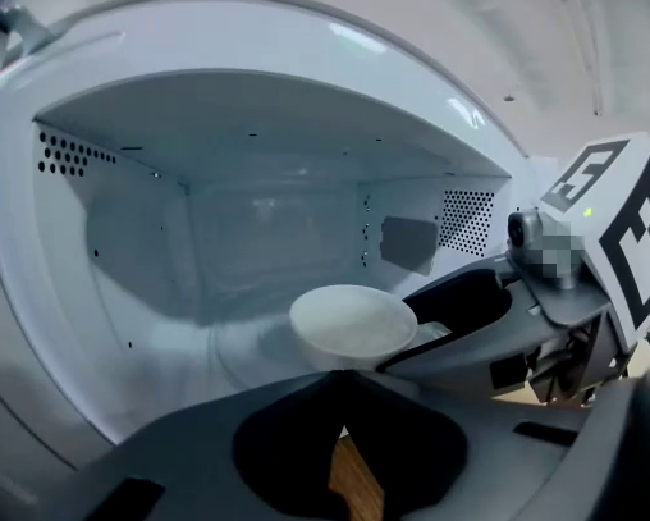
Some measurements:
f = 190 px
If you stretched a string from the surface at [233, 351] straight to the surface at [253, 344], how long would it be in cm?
2.3
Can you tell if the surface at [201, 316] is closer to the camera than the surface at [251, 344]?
no
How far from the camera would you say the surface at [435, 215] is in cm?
21.2
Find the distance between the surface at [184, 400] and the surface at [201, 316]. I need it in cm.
14.0
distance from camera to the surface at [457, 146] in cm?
9.3
